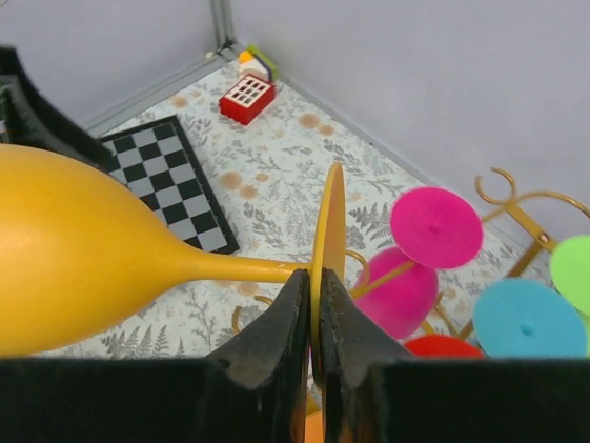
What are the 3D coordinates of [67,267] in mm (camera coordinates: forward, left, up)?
(142, 69, -14)

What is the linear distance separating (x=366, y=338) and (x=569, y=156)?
0.619 metres

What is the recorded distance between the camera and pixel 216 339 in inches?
25.42

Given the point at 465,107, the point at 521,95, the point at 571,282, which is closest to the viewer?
the point at 571,282

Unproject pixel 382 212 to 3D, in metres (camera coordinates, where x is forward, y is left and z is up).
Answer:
(0.767, -0.149, 0.016)

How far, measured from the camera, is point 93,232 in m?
0.146

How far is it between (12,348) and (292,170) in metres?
0.682

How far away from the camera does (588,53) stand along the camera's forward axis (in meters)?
0.491

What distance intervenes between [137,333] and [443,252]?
18.73 inches

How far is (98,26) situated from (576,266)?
0.839 metres

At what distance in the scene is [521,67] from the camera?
0.562m

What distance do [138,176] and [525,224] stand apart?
0.616 metres

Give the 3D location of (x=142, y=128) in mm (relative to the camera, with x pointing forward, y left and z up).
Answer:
(833, 274, 167)

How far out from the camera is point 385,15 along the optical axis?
0.670m

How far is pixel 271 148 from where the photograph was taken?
2.752 ft

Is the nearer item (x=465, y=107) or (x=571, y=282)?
(x=571, y=282)

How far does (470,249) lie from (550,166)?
36.5cm

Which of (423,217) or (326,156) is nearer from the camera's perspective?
(423,217)

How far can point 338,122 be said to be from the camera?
0.880 m

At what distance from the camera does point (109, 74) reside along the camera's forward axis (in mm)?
899

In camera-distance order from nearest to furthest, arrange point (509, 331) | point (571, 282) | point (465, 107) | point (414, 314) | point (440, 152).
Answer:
point (509, 331)
point (571, 282)
point (414, 314)
point (465, 107)
point (440, 152)

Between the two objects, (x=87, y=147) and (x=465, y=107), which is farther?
(x=465, y=107)

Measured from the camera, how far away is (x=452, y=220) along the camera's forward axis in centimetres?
35.5
